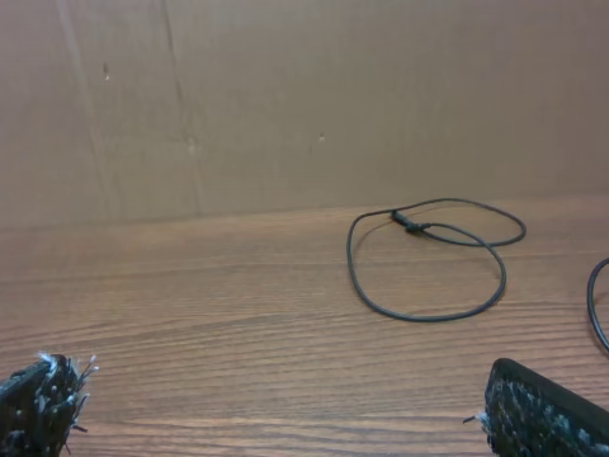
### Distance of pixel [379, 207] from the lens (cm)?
Around 62.4 cm.

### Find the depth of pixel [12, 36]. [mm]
Its depth is about 535 mm.

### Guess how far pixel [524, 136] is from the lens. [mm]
Close to 585 mm.

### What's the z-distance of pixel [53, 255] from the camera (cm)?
The camera is 56.4 cm from pixel [53, 255].

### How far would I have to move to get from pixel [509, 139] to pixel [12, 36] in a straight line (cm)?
I get 69.8 cm.

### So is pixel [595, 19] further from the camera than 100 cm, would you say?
No.

